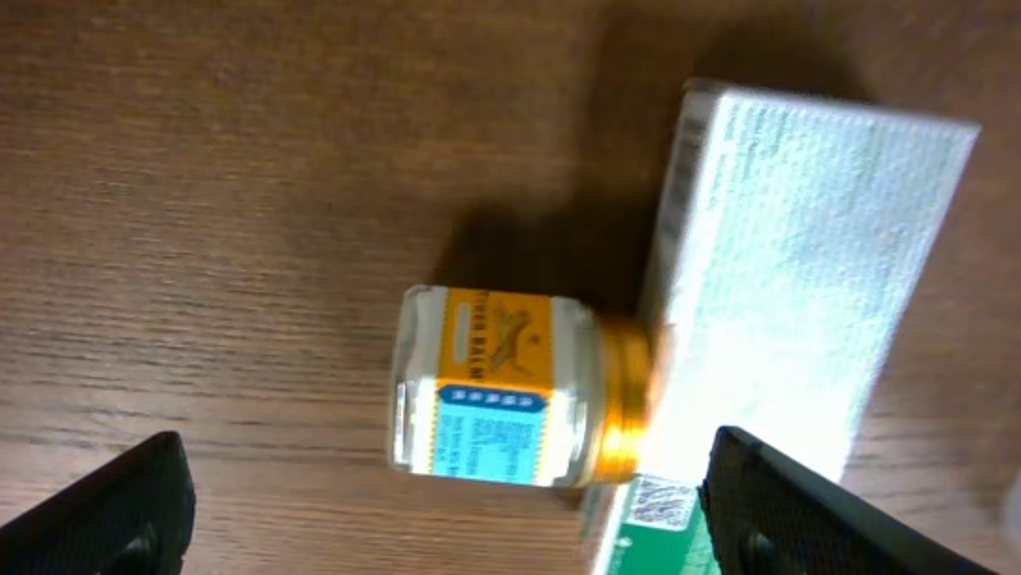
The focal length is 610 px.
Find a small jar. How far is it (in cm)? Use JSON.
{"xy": [520, 370], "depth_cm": 12.7}
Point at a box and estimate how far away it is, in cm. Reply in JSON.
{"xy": [810, 191], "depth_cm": 12.5}
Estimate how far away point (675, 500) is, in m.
0.14
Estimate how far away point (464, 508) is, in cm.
18.0
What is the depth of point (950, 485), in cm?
17.5
